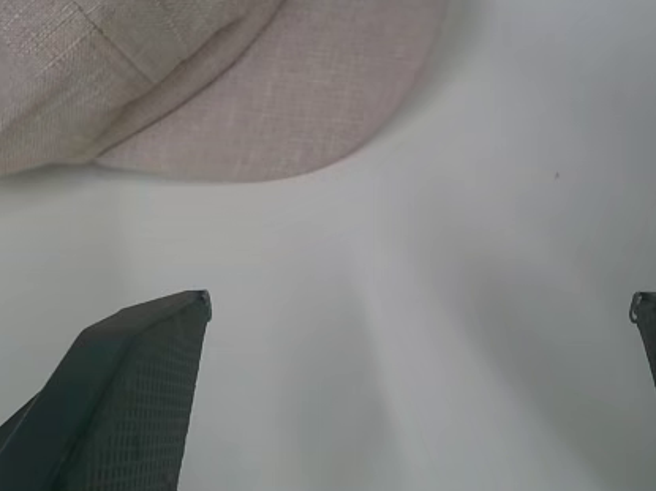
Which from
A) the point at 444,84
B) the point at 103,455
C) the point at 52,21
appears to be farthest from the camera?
the point at 444,84

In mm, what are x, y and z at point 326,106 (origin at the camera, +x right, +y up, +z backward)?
(0, 50, -227)

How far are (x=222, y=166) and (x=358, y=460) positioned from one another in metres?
0.109

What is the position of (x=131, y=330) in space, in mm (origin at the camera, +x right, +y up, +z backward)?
(-24, -11, -78)

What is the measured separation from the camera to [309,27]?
23.5 cm

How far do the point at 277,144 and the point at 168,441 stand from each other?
0.152 meters

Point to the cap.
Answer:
(127, 24)

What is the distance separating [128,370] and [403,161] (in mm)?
160

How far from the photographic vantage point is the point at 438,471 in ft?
0.556

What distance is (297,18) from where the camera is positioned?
0.236 meters

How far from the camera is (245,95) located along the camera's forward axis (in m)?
0.228

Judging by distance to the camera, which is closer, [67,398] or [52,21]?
[67,398]

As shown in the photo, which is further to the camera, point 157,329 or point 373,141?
point 373,141

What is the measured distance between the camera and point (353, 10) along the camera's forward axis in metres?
0.238

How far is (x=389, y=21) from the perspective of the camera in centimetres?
23.8

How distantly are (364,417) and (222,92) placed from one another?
126 mm

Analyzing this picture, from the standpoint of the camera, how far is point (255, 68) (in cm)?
23.1

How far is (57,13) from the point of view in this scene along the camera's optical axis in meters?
0.162
